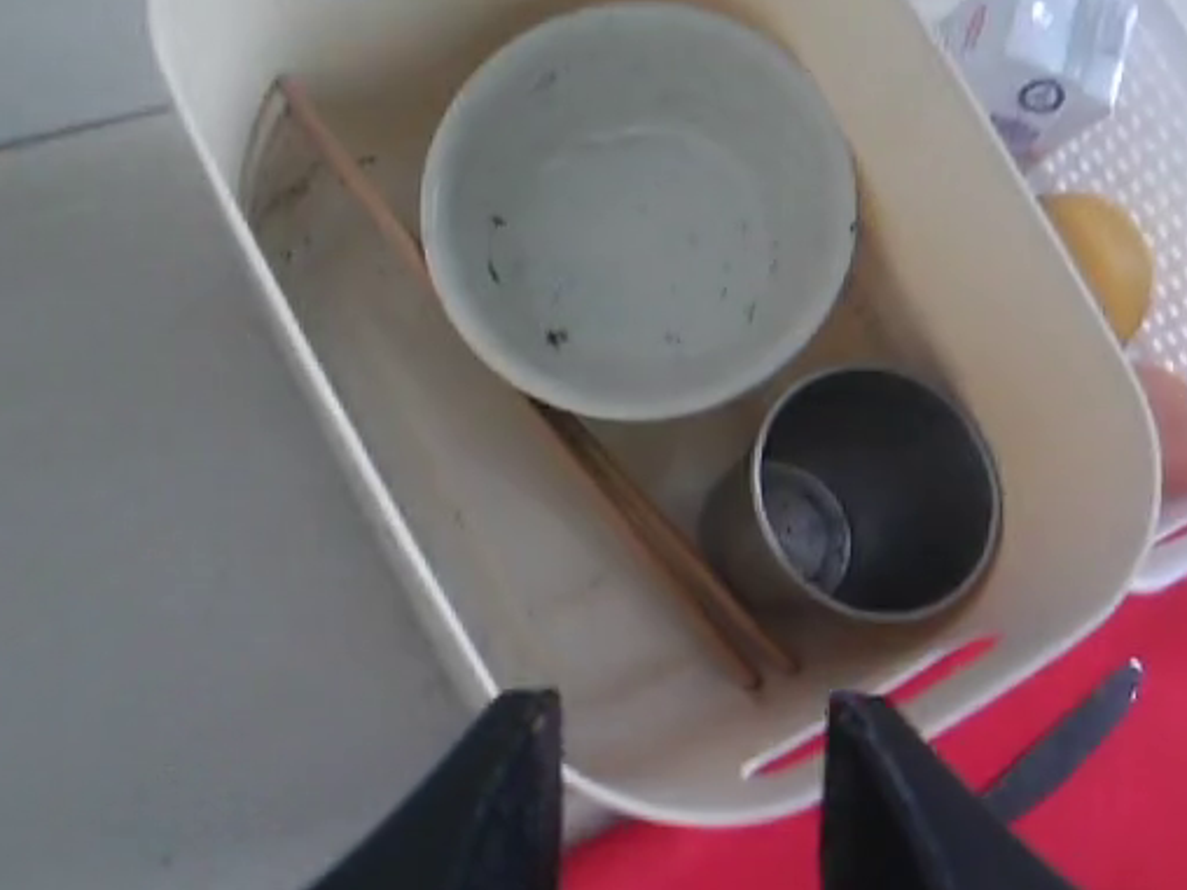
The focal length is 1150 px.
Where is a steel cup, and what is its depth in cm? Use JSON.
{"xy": [875, 494], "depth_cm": 38.3}
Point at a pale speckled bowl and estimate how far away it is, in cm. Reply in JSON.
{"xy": [641, 206], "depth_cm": 36.3}
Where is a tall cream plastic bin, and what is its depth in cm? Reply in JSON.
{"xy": [1038, 407], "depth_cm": 31.6}
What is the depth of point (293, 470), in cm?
36.9
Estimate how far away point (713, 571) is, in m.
0.381
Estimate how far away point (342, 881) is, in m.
0.079
